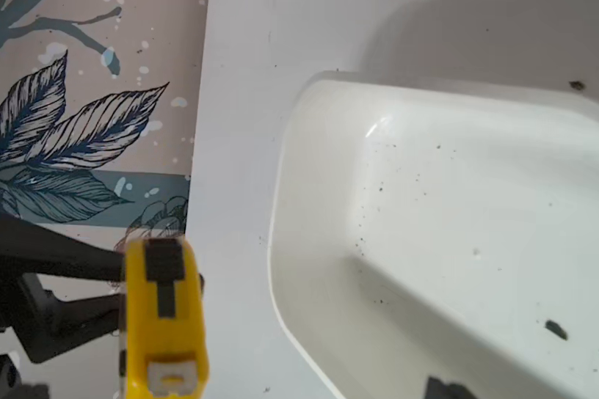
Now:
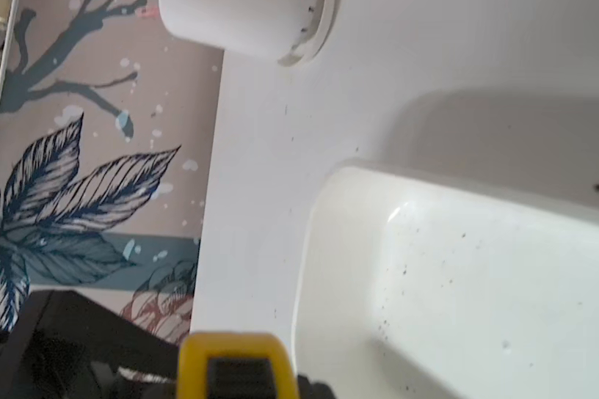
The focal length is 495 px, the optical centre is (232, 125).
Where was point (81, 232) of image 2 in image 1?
[71, 170]
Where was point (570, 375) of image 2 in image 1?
[536, 275]
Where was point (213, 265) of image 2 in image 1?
[202, 198]
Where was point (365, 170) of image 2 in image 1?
[339, 82]
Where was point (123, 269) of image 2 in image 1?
[115, 206]
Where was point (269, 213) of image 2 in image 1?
[253, 143]
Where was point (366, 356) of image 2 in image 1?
[342, 273]
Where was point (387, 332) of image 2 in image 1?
[363, 249]
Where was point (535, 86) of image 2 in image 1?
out of view
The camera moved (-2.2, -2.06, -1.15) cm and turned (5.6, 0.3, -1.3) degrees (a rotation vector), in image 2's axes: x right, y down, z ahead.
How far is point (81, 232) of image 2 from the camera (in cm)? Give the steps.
In image 1: (71, 170)
Lens distortion: small, but non-square pixels can throw off triangulation
Estimated depth ≈ 77.8 cm
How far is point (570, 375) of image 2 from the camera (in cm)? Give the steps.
In image 1: (536, 275)
Lens distortion: small, but non-square pixels can throw off triangulation
Estimated depth ≈ 24.3 cm
